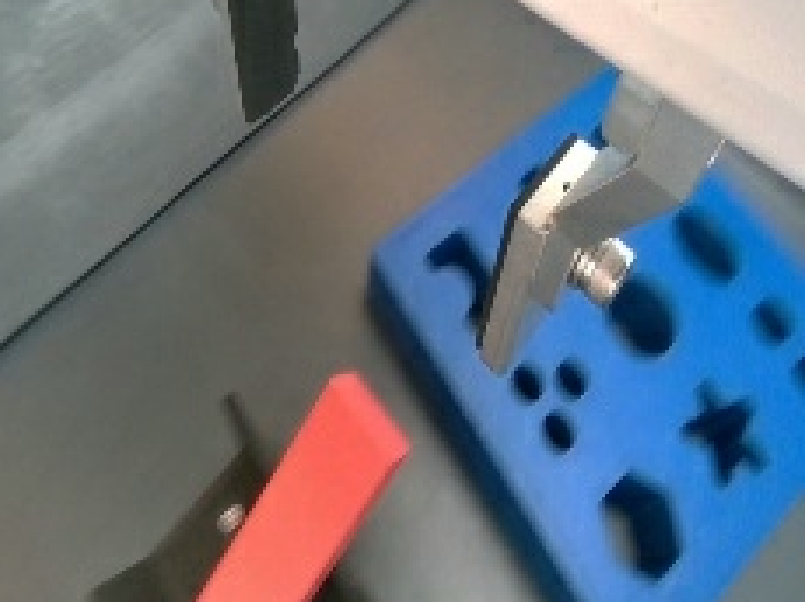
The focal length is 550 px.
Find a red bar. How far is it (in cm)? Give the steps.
Position in the image: (348, 449)
Opposite edges: (238, 533), (317, 585)
Span in the image = sqrt((317 - 238)^2 + (585 - 533)^2) = 95 px
Real span ≈ 4.4 cm
Distance = focal length * real span / span in the image = 550 * 4.4 / 95 = 25.5 cm
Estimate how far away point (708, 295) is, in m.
0.34
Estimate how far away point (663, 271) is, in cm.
34.7
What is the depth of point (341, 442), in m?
0.24
